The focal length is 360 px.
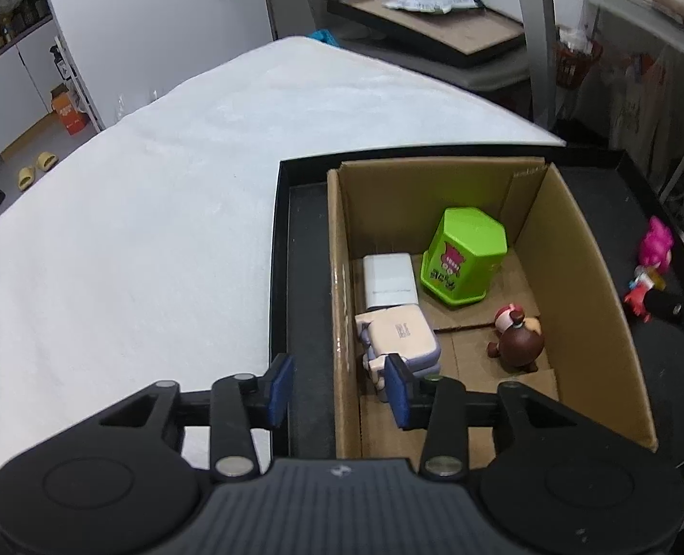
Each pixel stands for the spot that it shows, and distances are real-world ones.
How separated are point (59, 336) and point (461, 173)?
38.3cm

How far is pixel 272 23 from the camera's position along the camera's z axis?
1362 millimetres

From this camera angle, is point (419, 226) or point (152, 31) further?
point (152, 31)

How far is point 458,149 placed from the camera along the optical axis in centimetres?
31.7

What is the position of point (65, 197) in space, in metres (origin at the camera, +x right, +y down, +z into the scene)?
(-0.402, -0.116, 0.398)

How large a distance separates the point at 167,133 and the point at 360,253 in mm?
375

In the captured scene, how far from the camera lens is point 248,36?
1.338 meters

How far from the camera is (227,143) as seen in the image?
41.0 centimetres

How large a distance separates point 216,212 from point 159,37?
1325mm

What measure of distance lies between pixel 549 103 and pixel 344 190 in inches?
23.20

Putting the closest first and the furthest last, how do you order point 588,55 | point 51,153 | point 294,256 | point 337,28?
1. point 294,256
2. point 588,55
3. point 337,28
4. point 51,153

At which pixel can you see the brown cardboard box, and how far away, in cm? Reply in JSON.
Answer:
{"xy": [341, 293], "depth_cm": 16.1}

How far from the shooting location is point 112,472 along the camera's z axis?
49 millimetres

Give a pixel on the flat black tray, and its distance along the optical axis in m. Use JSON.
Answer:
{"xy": [279, 264], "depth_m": 0.273}

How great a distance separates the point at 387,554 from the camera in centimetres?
3.9

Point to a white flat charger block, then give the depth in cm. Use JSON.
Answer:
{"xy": [388, 281], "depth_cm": 24.3}

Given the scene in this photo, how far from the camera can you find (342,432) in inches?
4.97

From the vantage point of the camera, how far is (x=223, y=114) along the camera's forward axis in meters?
0.457

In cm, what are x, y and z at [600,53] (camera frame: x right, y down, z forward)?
(51.2, -44.1, 46.0)

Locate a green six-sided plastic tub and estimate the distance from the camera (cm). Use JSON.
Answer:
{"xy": [464, 254], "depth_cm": 21.5}
